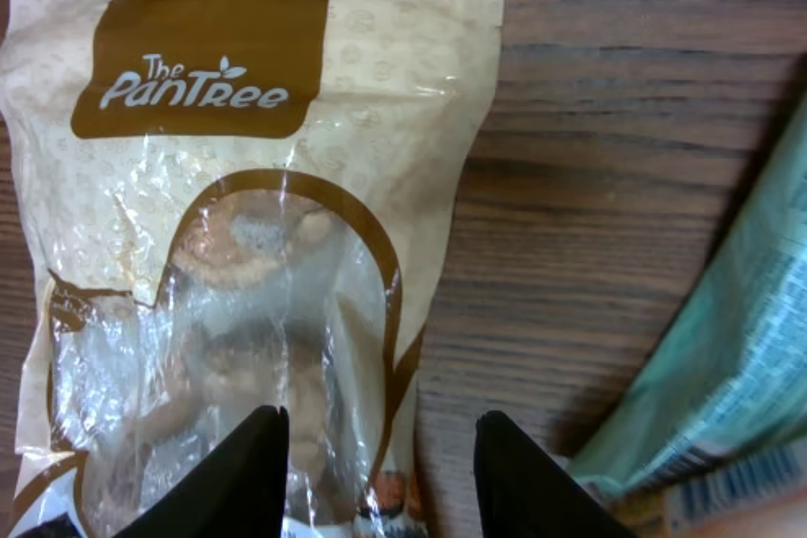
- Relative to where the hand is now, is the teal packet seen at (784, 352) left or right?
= right
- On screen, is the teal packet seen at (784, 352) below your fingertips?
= no
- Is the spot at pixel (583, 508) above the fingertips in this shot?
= no
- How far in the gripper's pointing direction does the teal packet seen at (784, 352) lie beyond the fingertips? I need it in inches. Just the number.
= 0.8
